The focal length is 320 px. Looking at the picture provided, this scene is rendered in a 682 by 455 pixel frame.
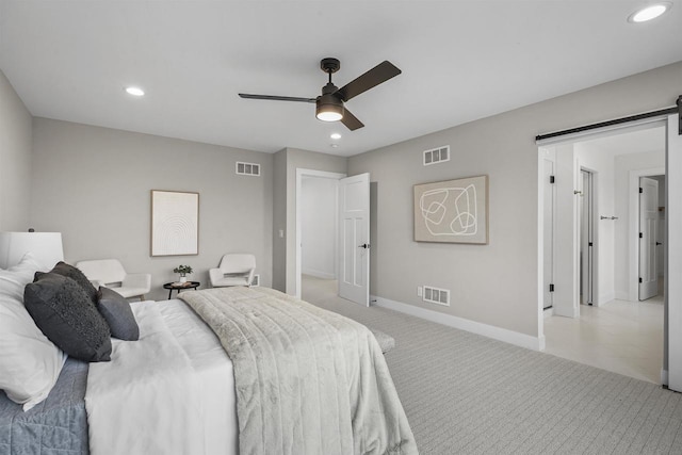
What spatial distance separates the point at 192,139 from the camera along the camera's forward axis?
15.6ft

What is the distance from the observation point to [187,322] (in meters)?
2.14

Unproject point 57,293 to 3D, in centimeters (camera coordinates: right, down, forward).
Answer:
(-127, 30, 145)

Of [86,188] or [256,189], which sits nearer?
[86,188]

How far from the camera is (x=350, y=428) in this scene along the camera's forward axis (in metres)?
1.67

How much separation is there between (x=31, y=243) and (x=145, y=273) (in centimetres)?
204

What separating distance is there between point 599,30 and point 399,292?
3.70 meters

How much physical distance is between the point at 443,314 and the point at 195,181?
4029 mm

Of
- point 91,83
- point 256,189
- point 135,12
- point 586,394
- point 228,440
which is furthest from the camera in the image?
point 256,189

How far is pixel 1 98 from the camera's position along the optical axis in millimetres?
2713

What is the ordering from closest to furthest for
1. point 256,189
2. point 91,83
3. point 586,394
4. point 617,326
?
point 586,394 < point 91,83 < point 617,326 < point 256,189

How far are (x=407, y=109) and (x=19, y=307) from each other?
3450 millimetres

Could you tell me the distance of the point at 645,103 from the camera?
2697 mm

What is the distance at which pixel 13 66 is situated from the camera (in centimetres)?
264

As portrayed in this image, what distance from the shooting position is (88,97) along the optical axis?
3252mm

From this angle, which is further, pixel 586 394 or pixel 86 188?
pixel 86 188

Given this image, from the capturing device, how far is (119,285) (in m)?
4.20

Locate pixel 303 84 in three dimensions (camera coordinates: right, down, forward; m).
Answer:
(-0.34, -1.29, 2.93)

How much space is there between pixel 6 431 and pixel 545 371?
347cm

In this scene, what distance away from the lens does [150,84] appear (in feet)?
9.70

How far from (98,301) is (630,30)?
374cm

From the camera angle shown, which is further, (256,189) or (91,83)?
(256,189)

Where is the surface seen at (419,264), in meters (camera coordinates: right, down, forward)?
(1.12, 0.53, 4.62)
